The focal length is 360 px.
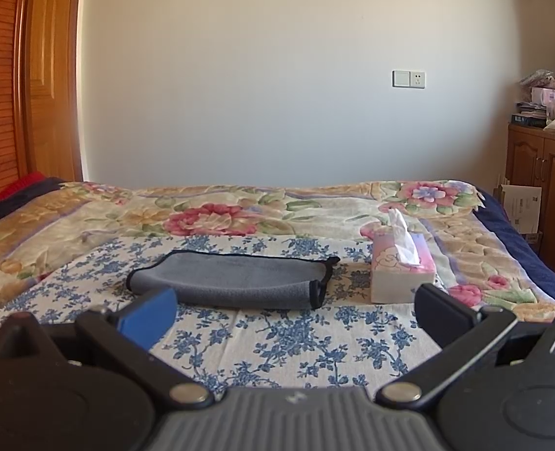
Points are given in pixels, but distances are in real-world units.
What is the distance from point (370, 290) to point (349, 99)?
1.419 meters

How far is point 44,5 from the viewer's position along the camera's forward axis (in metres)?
1.398

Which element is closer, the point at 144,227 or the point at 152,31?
the point at 144,227

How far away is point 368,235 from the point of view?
30.64 inches

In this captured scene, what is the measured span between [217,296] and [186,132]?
5.112 feet

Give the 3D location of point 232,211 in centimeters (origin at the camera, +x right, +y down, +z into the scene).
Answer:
(-12.4, -3.9, 99.4)

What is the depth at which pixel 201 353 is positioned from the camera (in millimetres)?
388

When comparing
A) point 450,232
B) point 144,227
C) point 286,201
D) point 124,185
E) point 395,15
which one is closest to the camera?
point 450,232

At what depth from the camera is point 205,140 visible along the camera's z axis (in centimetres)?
186.4

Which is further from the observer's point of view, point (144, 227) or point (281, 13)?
point (281, 13)

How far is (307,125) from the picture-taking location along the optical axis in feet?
5.774

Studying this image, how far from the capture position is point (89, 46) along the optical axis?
176.8cm

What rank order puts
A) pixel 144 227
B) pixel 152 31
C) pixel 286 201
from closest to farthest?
pixel 144 227, pixel 286 201, pixel 152 31

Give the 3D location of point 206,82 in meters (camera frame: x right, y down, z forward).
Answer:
(-0.379, -0.740, 1.758)

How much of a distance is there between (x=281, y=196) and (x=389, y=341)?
0.716 meters

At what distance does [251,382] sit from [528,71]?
2005 mm

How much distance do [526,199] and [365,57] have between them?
1.030m

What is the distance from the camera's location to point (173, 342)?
0.406m

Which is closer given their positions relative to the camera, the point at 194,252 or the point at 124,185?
the point at 194,252

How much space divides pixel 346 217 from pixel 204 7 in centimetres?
144.7

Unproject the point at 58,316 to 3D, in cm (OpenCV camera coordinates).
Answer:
(-31.3, 13.3, 43.7)

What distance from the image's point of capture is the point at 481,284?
1.790 feet

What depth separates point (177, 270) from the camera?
0.580 metres
